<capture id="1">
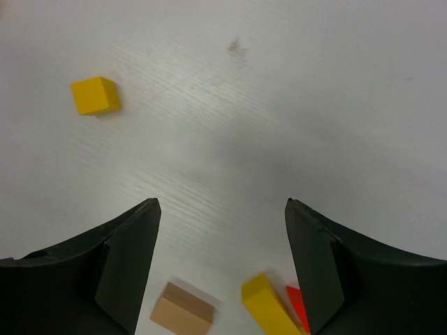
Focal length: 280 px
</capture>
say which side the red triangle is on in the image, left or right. right
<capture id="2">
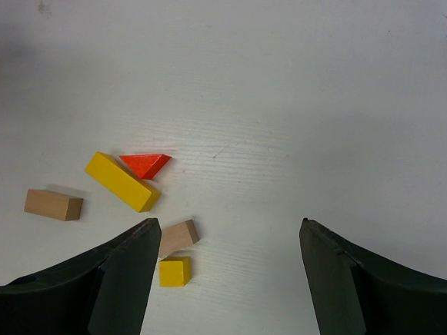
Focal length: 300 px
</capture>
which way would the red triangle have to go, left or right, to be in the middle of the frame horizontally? right
